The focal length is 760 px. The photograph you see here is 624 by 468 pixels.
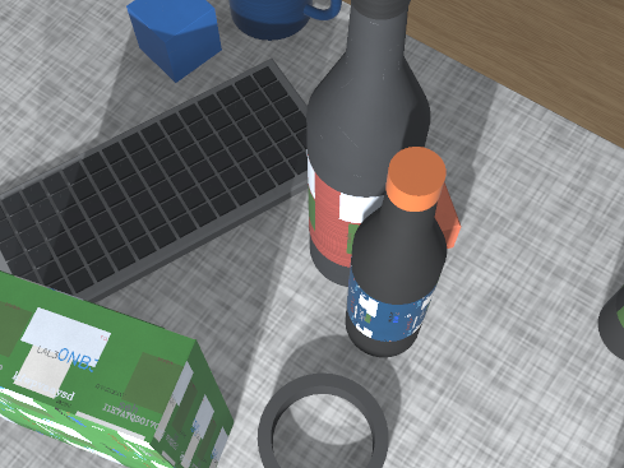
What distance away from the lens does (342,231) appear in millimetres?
538

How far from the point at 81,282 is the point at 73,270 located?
1.4cm

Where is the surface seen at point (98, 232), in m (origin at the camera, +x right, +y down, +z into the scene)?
(-0.177, -0.001, 0.630)

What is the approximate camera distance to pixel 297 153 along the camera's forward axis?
0.666 meters

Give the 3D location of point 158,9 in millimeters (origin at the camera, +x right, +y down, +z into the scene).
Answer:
(-135, -197, 684)

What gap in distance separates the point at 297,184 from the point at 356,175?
7.45 inches

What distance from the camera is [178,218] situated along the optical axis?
635 millimetres

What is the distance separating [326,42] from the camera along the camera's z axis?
29.01 inches

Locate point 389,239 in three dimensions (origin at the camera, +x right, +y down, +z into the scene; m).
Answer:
(0.045, 0.003, 0.447)

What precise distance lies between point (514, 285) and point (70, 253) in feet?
1.197

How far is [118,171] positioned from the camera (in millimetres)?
656

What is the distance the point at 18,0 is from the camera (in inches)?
30.10

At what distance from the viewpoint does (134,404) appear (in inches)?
14.93

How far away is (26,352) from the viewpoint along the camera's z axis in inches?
15.44

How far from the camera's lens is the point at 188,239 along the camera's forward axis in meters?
0.630

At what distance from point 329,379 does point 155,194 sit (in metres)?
0.220
